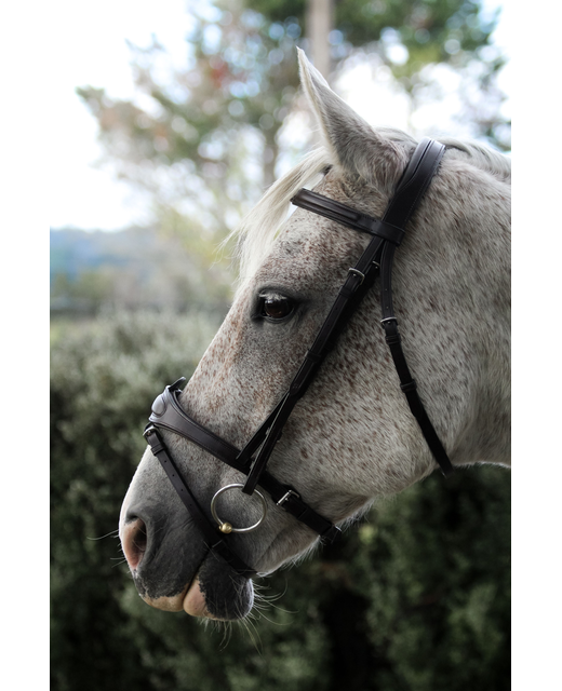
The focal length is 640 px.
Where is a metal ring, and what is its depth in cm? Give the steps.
Position in the image: (227, 525)
Opposite edges: (211, 510), (266, 514)
Size in pixels = sqrt((266 - 211)^2 + (514 - 510)^2) = 55 px
True size: about 7.0 cm
Depth = focal length * true size / size in pixels = 640 * 7.0 / 55 = 81.5 cm
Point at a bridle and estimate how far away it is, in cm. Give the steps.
Position in the image: (309, 368)
Opposite edges: (205, 540), (442, 145)
Size in pixels = sqrt((442 - 205)^2 + (540 - 145)^2) = 461 px
True size: about 57.7 cm
Depth = focal length * true size / size in pixels = 640 * 57.7 / 461 = 80.1 cm
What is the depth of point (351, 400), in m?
0.800
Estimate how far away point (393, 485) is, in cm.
81.1
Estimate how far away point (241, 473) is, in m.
0.824
